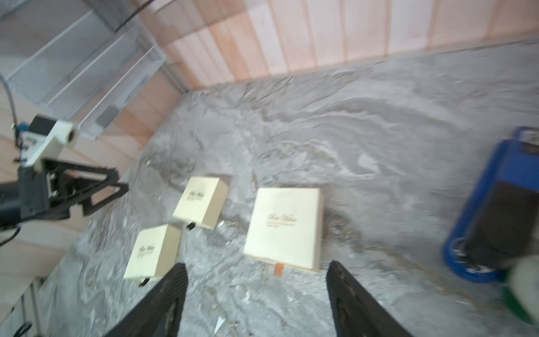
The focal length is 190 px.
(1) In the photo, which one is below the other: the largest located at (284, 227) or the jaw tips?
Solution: In the photo, the jaw tips are below the largest located at (284, 227).
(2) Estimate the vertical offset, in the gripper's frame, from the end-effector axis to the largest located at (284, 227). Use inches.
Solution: The gripper should go 3.4 in down.
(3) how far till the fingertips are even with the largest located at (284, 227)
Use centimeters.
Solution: Roughly 12.3 cm.
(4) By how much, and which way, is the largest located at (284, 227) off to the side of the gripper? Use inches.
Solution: I'd say 1.3 in right.
